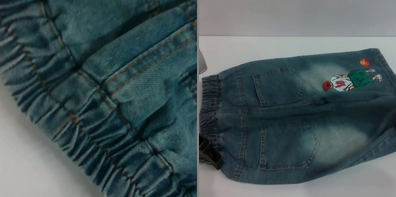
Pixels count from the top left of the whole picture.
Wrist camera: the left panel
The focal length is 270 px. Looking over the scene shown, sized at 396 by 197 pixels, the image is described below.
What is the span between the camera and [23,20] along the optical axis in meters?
0.157

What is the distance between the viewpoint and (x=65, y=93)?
165 millimetres

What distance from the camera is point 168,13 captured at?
0.598 feet

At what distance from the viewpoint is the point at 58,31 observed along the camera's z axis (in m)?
0.163

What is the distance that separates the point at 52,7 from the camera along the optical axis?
6.36 inches

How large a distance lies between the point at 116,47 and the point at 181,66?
47mm

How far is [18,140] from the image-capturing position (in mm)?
171

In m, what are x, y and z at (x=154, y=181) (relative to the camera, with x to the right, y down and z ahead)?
(0.039, 0.059, 0.189)

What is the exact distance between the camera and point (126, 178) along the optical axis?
18.4 cm

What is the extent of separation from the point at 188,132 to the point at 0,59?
0.464ft

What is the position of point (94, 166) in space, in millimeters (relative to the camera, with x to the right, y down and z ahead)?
(-2, 45, 178)

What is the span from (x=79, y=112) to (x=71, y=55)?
36 millimetres

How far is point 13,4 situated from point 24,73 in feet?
0.128

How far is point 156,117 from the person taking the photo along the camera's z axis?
193 millimetres

